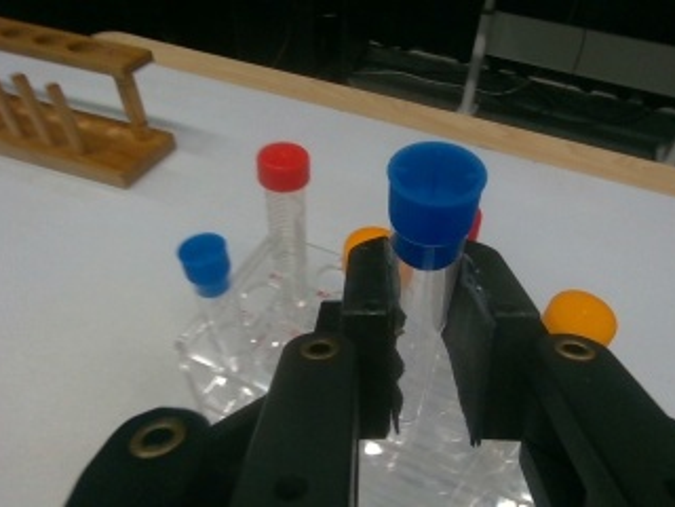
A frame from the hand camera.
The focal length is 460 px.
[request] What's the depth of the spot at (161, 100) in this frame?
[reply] About 18.8 inches from the camera.
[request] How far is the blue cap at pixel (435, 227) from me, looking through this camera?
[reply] The blue cap at pixel (435, 227) sits about 2.5 inches away.
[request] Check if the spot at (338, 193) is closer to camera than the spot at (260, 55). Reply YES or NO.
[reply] YES
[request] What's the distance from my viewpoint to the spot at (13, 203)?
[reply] Around 14.0 inches.
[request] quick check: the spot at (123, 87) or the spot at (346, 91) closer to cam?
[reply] the spot at (123, 87)
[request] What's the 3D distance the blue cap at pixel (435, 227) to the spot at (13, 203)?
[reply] My estimate is 15.2 inches.
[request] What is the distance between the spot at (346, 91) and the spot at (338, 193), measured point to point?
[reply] I get 8.9 inches.
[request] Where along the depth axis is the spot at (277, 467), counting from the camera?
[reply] It's about 2.0 inches away.
